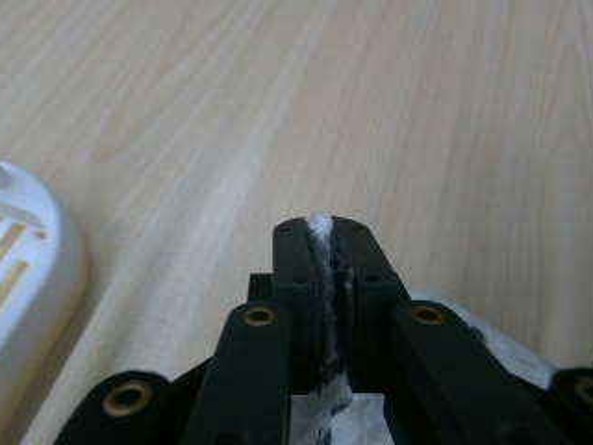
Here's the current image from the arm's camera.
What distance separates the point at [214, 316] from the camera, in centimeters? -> Approx. 14cm.
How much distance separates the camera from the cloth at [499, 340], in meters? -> Approx. 0.14m.
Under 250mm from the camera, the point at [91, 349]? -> Yes.
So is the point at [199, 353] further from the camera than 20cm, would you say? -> No.
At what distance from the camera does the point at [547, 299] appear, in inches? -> Approx. 6in.
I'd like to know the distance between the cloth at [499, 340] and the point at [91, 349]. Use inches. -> Approx. 5in.
